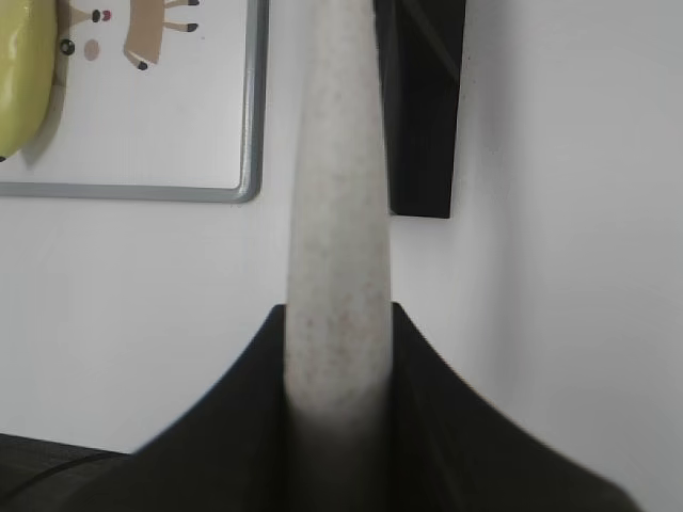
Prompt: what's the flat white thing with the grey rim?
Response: a tray or board with a cartoon animal print

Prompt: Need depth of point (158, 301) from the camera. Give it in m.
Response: 0.327 m

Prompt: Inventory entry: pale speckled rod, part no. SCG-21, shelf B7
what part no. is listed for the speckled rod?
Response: SCG-21

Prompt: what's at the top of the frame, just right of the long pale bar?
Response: It's a dark, straight-edged black object, can't tell exactly what.

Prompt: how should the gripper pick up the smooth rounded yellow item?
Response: grip gently around its curved sides

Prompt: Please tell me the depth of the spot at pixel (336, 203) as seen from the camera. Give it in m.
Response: 0.090 m

